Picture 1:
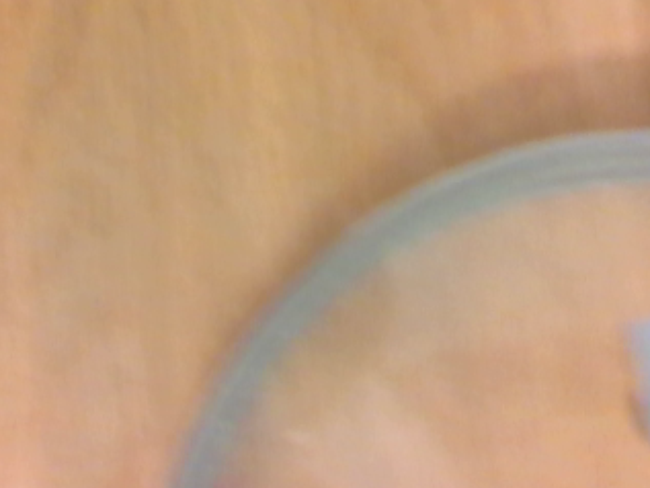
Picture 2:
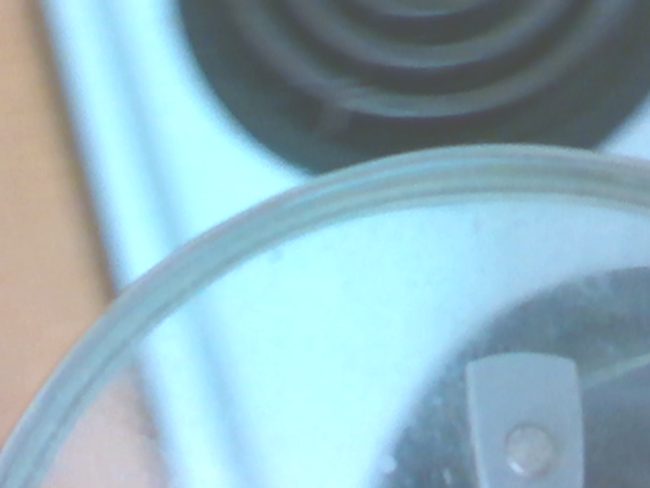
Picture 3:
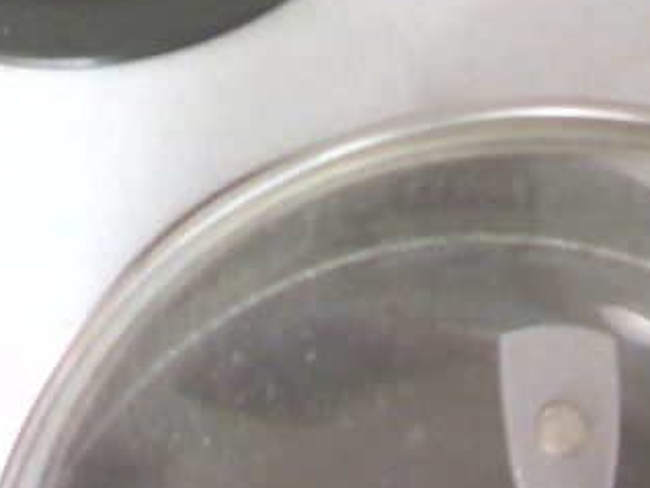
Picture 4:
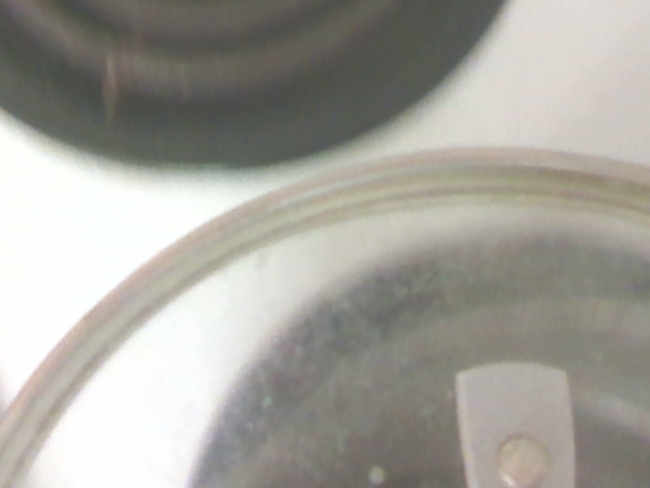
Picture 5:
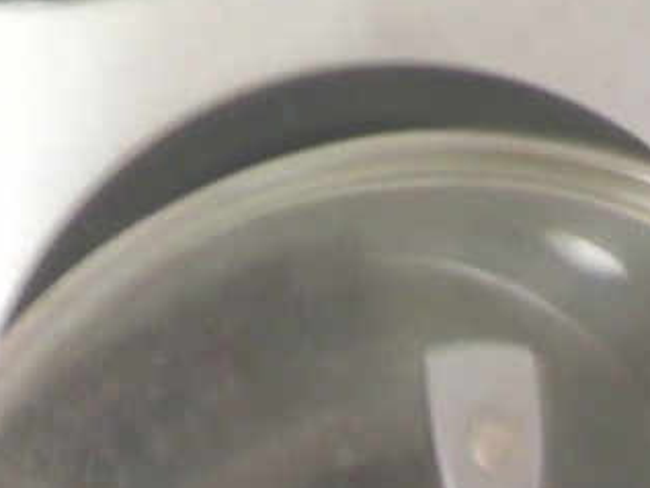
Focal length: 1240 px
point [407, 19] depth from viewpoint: 28.9 centimeters
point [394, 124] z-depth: 27.4 centimeters
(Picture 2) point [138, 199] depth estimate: 40.7 centimeters
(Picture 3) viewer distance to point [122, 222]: 28.5 centimeters
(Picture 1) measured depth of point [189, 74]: 20.3 centimeters
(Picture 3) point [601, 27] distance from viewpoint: 29.8 centimeters
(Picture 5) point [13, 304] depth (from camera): 27.2 centimeters
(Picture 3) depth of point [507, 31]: 29.6 centimeters
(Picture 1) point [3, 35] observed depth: 20.2 centimeters
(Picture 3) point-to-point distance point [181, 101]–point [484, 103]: 7.1 centimeters
